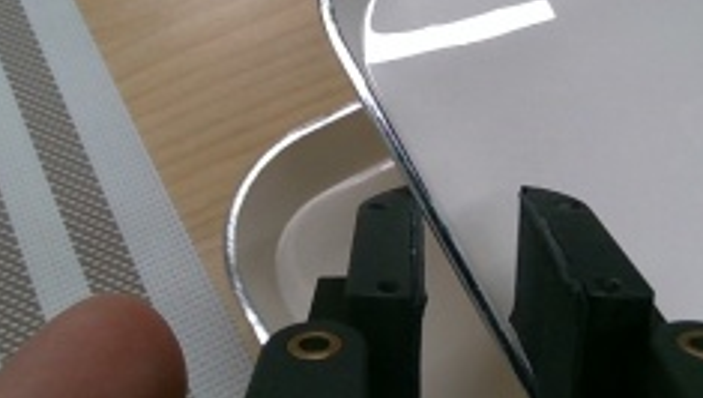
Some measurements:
farther object (point (x=282, y=393) | point (x=22, y=312))	point (x=22, y=312)
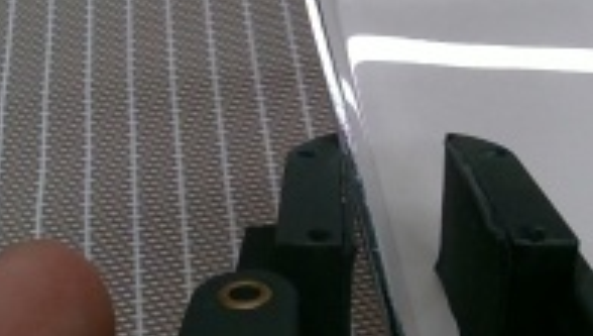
farther object (point (x=282, y=304) | point (x=231, y=161))	point (x=231, y=161)
